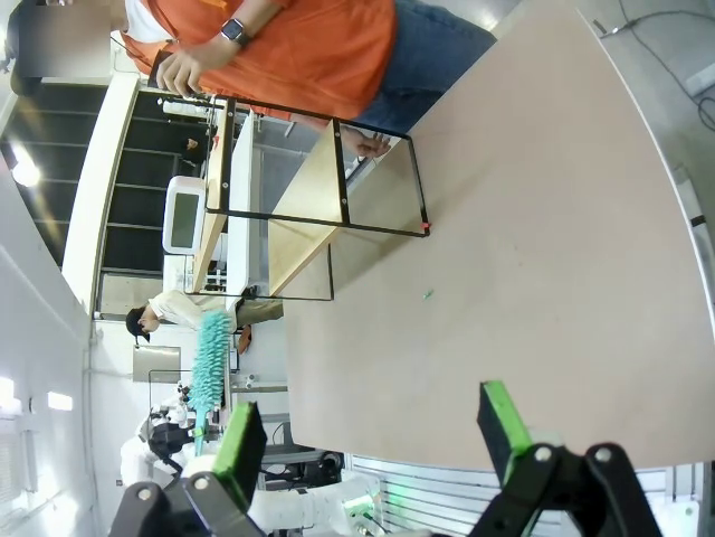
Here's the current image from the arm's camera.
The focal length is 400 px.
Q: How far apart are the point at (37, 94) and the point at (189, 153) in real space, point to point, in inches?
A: 130.6 inches.
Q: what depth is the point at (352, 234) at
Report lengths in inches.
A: 36.1 inches.
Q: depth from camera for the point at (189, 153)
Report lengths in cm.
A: 640.5 centimeters.
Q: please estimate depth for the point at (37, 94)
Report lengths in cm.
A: 492.9 centimeters.
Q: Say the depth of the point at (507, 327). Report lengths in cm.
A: 49.6 centimeters.
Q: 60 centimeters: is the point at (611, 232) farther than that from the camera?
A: No.
